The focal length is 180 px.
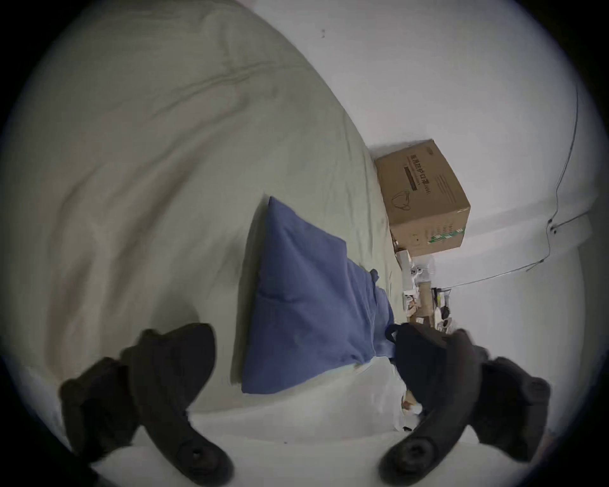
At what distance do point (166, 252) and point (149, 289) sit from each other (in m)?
0.026

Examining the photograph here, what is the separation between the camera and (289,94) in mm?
292

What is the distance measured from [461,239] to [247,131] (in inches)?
55.02

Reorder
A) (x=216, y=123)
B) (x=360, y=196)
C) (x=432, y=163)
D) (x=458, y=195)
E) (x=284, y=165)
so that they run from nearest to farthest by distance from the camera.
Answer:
1. (x=216, y=123)
2. (x=284, y=165)
3. (x=360, y=196)
4. (x=458, y=195)
5. (x=432, y=163)

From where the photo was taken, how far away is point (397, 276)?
2.755 ft

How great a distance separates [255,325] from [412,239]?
1.163 metres

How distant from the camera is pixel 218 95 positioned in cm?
14.4

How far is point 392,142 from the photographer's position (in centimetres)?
104.7

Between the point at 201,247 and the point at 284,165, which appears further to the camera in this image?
the point at 284,165

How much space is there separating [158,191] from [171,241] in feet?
0.115

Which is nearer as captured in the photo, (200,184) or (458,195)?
(200,184)

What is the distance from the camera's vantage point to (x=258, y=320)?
0.126m

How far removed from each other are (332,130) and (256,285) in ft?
1.661

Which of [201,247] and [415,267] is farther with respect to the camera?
[415,267]

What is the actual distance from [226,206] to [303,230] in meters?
0.069

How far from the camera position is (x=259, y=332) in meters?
0.123

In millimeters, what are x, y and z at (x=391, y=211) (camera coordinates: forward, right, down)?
(976, 512, -197)

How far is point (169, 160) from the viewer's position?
3.92 inches

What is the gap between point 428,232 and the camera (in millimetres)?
938

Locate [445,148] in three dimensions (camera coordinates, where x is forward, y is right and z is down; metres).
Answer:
(0.968, 1.066, -0.729)

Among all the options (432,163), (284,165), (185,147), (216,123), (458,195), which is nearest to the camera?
(185,147)

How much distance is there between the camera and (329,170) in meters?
0.348

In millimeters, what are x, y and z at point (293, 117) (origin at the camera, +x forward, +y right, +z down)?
(279, -20, -233)
